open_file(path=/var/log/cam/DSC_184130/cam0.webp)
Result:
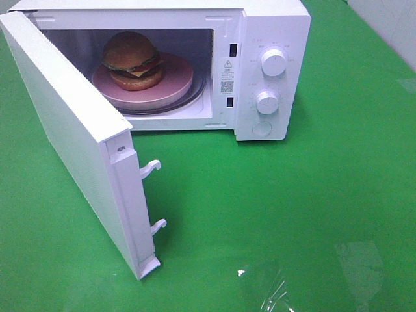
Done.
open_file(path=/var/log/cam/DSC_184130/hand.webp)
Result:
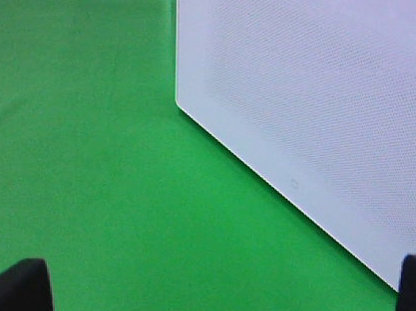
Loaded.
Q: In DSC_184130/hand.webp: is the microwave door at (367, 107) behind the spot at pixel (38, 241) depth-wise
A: No.
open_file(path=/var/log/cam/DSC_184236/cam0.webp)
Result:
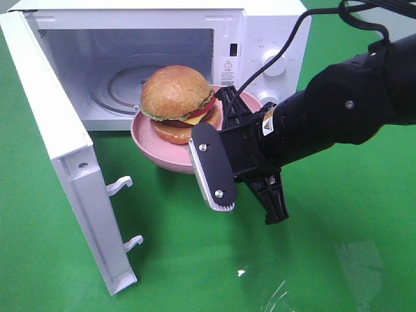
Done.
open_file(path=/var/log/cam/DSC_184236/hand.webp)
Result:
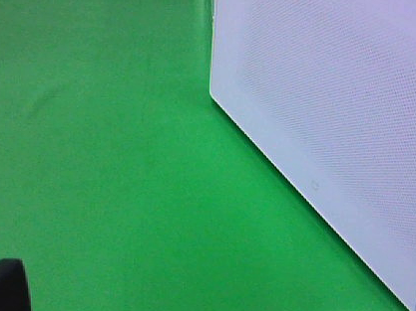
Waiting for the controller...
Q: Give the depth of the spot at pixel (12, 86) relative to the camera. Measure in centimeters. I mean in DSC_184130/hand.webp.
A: 58.9
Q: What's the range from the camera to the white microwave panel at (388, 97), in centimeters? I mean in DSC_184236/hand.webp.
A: 31.7
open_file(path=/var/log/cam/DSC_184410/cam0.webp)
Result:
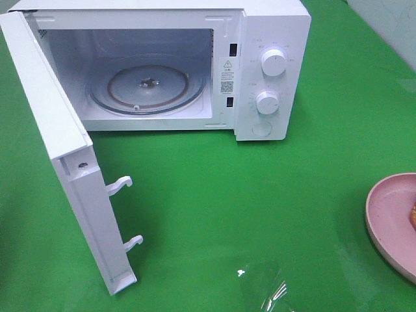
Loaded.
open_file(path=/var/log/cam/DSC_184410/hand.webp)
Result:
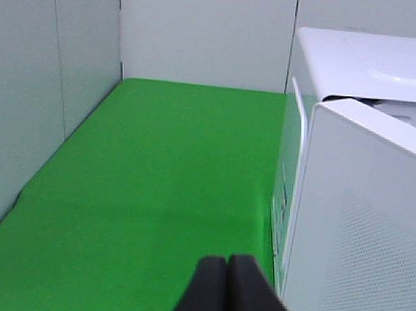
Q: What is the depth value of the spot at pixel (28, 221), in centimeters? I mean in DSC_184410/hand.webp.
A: 65.7
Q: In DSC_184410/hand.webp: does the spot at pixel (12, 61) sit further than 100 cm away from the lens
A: No.
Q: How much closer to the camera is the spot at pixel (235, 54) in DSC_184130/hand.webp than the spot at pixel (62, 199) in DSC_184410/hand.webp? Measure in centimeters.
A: 28.8
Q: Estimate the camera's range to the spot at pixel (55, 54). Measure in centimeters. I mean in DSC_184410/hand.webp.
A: 73.4
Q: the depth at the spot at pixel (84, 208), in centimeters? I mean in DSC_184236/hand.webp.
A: 46.3
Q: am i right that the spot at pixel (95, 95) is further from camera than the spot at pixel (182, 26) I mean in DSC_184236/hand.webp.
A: No.
